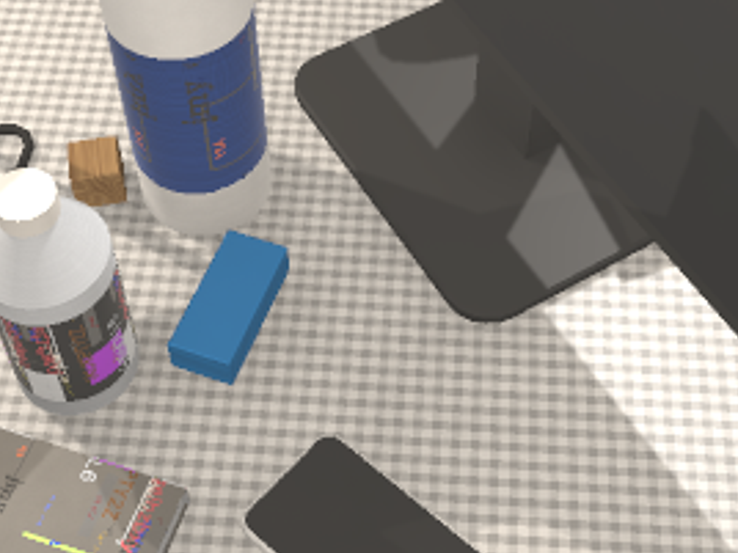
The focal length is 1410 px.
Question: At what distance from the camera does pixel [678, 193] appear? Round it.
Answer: 67 cm

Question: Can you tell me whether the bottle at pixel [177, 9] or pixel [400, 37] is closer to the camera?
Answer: the bottle at pixel [177, 9]

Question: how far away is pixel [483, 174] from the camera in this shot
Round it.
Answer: 82 cm

